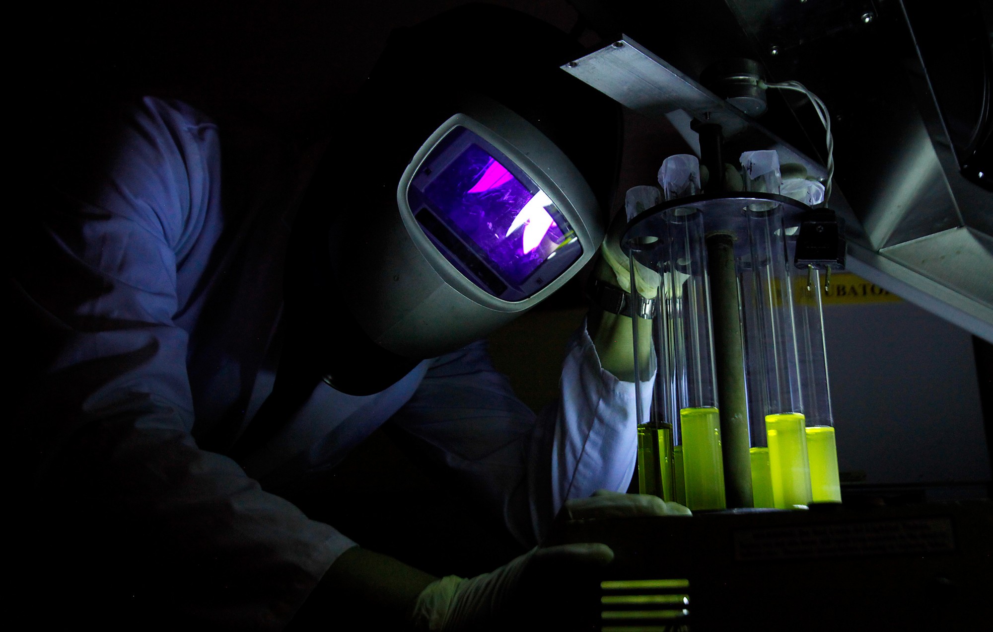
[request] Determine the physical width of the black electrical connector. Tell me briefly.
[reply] Looks like 3.3 cm.
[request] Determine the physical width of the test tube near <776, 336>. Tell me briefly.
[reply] Looks like 2.6 cm.
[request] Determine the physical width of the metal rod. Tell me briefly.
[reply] Looks like 1.8 cm.
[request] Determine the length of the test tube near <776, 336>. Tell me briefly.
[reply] Around 25.1 cm long.
